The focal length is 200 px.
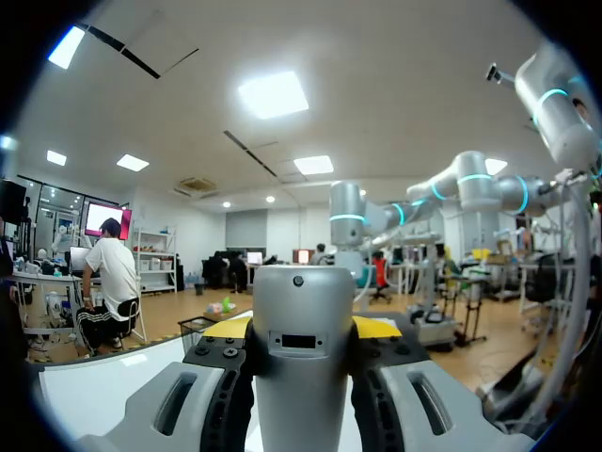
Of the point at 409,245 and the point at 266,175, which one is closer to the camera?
the point at 409,245

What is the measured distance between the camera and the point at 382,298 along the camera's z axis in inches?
152.82

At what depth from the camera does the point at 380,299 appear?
12.498 ft

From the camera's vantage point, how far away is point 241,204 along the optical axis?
17.746ft

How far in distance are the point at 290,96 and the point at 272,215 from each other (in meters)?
4.130

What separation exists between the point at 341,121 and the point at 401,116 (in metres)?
0.765

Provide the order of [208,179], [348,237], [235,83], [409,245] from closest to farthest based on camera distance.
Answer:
[348,237] → [235,83] → [409,245] → [208,179]

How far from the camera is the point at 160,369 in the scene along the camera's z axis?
0.248m

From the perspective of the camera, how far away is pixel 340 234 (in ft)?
1.795

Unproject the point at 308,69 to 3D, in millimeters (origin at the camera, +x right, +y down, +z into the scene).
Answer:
(26, -1507, 1374)

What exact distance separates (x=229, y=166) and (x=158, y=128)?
1585 millimetres

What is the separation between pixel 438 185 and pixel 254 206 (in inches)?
210.30

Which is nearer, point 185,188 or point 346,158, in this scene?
point 346,158

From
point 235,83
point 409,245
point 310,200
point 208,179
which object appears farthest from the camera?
point 310,200

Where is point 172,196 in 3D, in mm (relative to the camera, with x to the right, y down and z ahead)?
(-3598, -994, 4441)

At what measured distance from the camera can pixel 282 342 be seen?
7.4cm

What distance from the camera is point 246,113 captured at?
1970 mm

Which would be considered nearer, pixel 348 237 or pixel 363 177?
pixel 348 237

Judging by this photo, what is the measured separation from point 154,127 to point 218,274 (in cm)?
431.1

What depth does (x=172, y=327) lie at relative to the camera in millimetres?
2036

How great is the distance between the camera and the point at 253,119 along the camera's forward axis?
2.098 m

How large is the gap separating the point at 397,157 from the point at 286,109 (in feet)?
6.869

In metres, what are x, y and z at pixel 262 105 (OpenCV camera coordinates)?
(-0.465, -1.371, 1.797)
